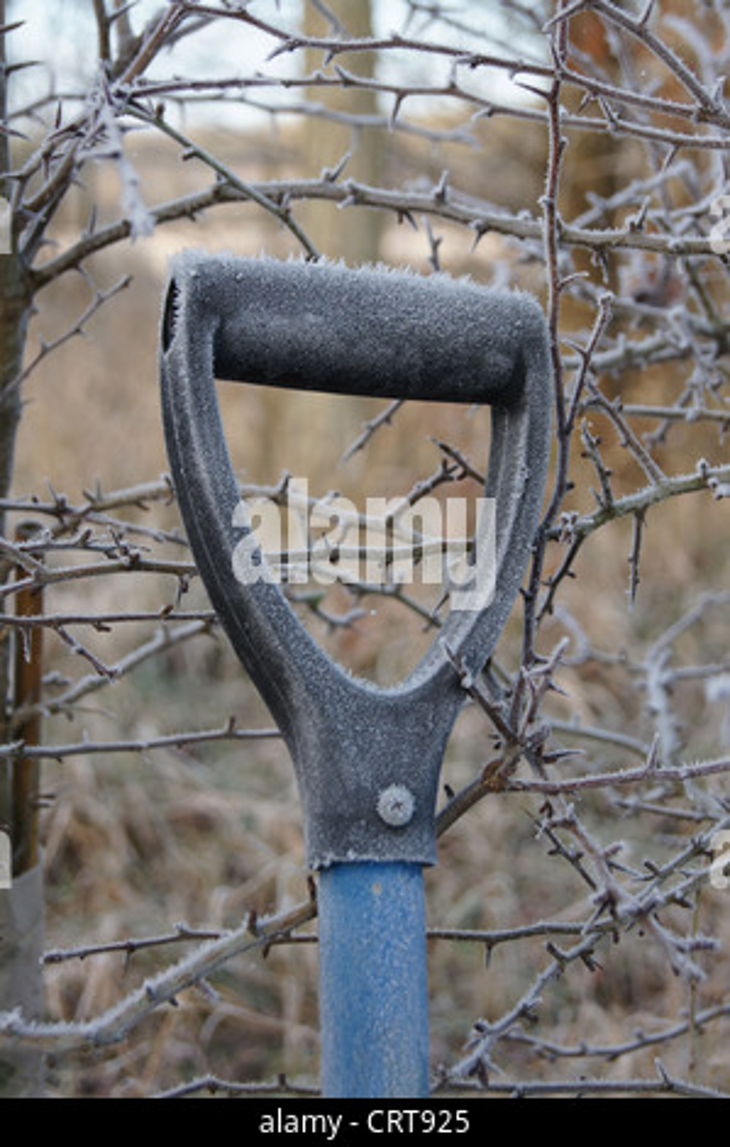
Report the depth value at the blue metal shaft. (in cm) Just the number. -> 63.6
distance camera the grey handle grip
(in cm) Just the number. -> 67.6
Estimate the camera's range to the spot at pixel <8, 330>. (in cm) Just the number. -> 84.9
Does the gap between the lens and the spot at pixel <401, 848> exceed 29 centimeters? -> Yes
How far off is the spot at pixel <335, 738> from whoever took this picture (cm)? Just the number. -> 64.8
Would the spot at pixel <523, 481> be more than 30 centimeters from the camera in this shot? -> Yes
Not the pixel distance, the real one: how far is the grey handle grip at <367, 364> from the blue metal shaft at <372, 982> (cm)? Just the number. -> 19.7
